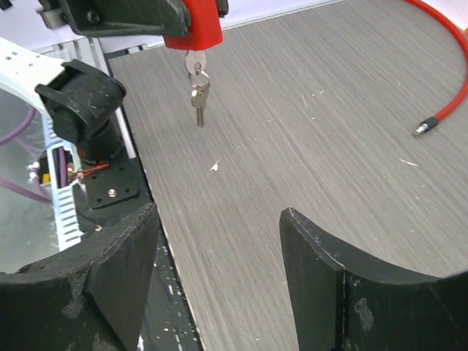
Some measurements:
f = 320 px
**Question:** What is the remaining forward travel for the fingers to reach the red padlock, in cm? Roughly is fine. Write numbers in words.
**Answer:** Seven centimetres

**Question:** With a tolerance of 2.4 centimetres, is the gripper pointed at the red padlock? Write 1 for yes and 0 for no.
**Answer:** 0

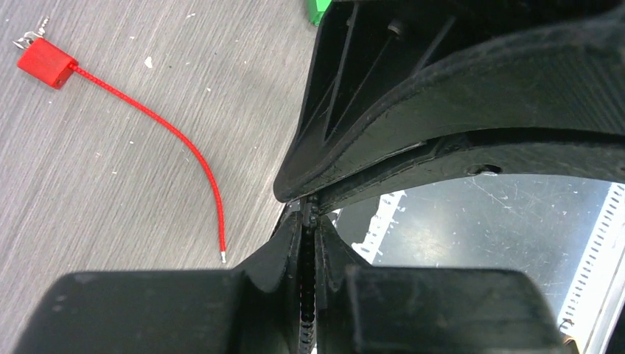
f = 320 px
**Question:** What is the remaining forward travel for the fingers to reach the red lock, in cm? Roughly is fine. Write numbers in words.
**Answer:** Eighteen centimetres

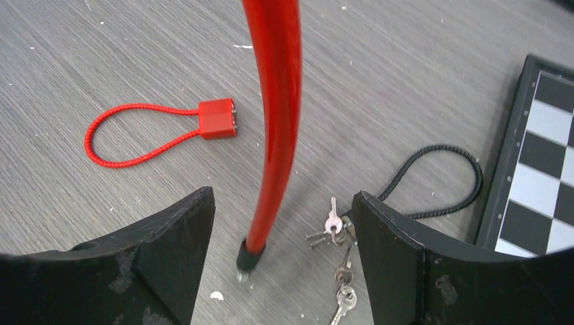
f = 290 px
**Question:** What is the remaining forward travel for the fingers to reach the chessboard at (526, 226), in cm? Roughly is fine. Write numbers in words.
**Answer:** Three centimetres

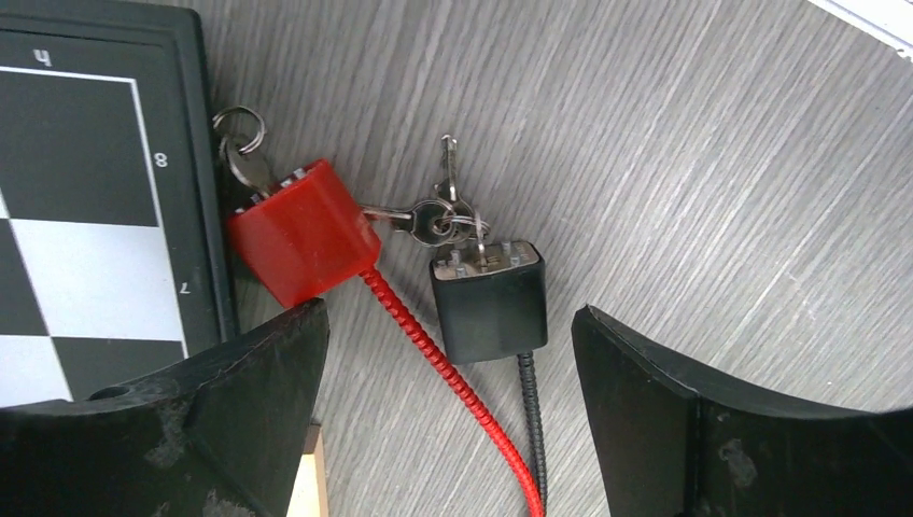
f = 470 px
**Question:** What is the remaining forward travel for the fingers to reach the key at (420, 220), in cm? Roughly is fine. Write numbers in words.
**Answer:** Two centimetres

